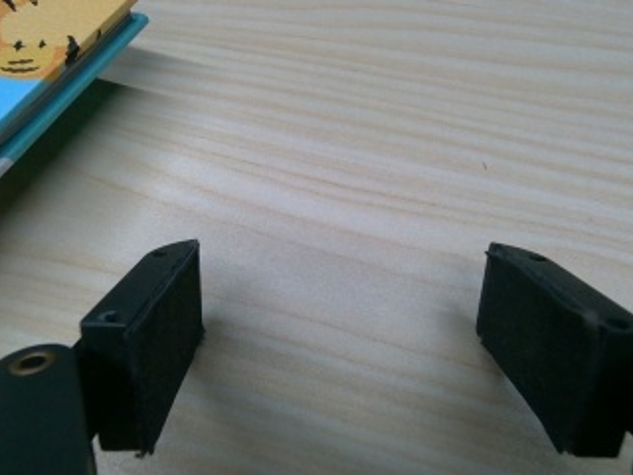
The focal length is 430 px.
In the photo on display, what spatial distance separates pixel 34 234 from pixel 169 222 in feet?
0.122

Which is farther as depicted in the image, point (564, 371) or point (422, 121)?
point (422, 121)

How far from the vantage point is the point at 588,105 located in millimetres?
146

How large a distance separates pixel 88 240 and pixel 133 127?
0.139ft

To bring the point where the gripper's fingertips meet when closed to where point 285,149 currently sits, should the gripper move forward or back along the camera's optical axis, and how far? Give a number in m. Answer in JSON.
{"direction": "forward", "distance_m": 0.021}

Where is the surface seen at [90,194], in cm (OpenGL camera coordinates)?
(-6.7, 1.2, -12.3)

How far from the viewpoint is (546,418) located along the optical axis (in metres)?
0.072

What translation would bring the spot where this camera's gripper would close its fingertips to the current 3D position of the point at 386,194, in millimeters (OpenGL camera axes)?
(16, 19, -13)

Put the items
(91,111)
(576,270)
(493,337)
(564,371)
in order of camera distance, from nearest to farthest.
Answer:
(564,371) < (493,337) < (576,270) < (91,111)

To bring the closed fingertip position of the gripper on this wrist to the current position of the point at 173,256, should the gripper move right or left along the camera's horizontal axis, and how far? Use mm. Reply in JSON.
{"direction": "left", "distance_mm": 30}

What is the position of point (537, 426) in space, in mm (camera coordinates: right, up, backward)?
(48, -41, -95)

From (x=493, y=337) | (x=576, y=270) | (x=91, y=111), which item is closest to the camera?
(x=493, y=337)

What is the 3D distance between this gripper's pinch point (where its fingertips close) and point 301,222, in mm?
15

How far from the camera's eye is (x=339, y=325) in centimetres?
10.6

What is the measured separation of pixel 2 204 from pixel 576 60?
197 mm

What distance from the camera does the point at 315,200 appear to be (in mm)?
124

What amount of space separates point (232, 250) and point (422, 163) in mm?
63

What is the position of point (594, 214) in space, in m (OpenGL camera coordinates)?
(0.078, 0.006, -0.124)

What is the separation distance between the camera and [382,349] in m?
0.103

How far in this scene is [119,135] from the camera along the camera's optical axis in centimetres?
13.5

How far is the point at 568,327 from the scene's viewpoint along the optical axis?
6.6cm

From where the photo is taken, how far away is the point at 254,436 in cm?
9.2

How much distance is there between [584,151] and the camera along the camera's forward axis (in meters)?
0.136

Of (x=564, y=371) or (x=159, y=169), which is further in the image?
(x=159, y=169)

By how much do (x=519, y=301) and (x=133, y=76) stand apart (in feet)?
0.464

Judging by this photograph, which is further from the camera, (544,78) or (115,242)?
(544,78)

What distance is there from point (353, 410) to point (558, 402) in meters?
0.042
